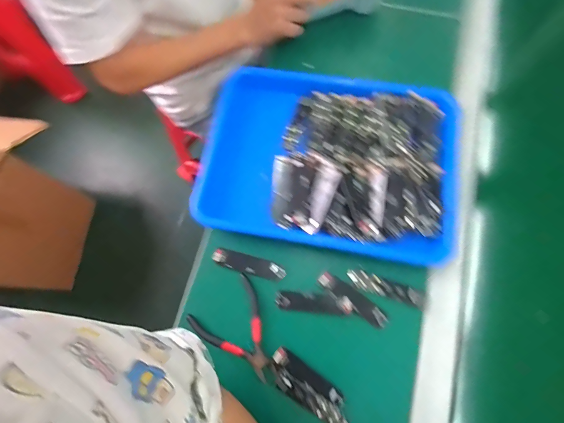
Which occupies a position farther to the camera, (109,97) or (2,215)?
(109,97)

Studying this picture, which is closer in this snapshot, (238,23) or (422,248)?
(422,248)

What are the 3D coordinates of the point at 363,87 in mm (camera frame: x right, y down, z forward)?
(121, -182, 467)

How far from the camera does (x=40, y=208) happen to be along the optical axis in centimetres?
99.9

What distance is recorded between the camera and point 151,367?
22.4 cm

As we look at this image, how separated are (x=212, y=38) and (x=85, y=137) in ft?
3.945

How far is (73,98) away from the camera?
1356 mm

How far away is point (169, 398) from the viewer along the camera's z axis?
0.774 feet

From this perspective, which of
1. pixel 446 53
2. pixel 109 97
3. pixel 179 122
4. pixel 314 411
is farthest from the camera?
pixel 109 97

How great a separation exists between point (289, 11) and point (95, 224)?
1.370m

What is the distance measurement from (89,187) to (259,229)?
131.9cm

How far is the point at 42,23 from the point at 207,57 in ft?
0.738

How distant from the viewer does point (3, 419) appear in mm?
119

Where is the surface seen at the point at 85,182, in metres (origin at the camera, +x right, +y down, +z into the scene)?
(-0.897, -0.134, 1.440)

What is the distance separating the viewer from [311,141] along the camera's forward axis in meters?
0.458

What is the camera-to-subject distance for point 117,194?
1471 mm

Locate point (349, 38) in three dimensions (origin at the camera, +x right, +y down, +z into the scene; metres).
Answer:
(0.118, -0.301, 0.552)

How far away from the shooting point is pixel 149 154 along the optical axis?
1.475 metres

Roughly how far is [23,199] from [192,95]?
0.680 meters

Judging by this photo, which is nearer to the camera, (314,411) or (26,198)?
(314,411)

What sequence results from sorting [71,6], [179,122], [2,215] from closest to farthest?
[71,6], [179,122], [2,215]

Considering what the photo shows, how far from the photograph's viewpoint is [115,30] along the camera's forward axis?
46.2 centimetres

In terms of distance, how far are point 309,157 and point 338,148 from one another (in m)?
0.046
